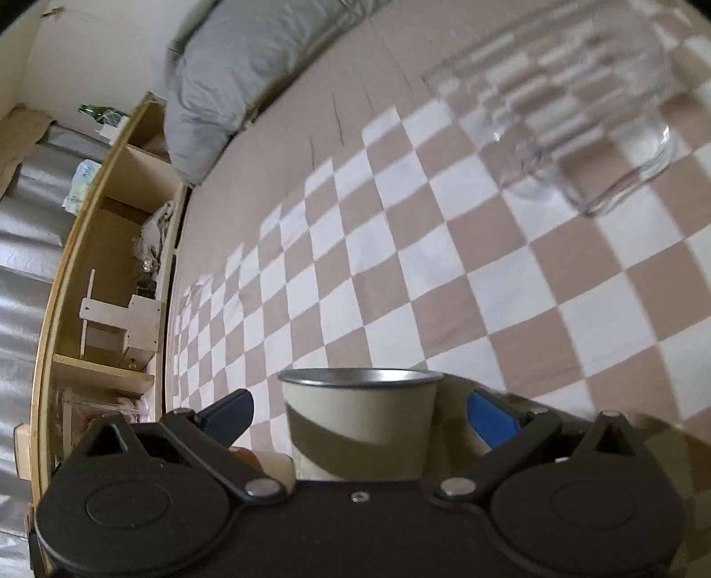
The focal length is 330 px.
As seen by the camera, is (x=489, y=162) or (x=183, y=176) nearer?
(x=489, y=162)

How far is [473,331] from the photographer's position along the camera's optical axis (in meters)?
0.172

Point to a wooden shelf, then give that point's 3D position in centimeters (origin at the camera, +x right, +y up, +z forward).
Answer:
(105, 276), at (-76.6, 5.1, 81.5)

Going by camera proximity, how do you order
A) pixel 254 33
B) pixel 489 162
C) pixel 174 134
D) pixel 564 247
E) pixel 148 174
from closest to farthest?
pixel 564 247, pixel 489 162, pixel 254 33, pixel 174 134, pixel 148 174

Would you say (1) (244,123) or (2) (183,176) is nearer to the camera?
(1) (244,123)

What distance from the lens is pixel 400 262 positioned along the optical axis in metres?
0.220

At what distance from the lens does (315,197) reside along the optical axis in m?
0.309

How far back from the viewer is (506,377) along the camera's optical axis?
0.498 feet

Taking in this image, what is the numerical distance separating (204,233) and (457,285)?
0.677 m

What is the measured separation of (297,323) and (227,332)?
0.134 meters

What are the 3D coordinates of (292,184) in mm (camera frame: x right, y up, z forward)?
(-105, 175, 530)

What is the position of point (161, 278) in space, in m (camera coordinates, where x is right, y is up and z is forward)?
(-0.507, 0.035, 0.767)

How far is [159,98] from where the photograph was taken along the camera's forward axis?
975 millimetres

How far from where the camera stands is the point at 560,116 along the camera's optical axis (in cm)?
15.4

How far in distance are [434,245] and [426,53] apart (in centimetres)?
38.2

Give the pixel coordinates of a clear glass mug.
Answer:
(576, 115)

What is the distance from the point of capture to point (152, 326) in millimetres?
667

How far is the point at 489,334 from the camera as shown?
0.542ft

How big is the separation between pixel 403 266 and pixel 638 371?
0.510 feet
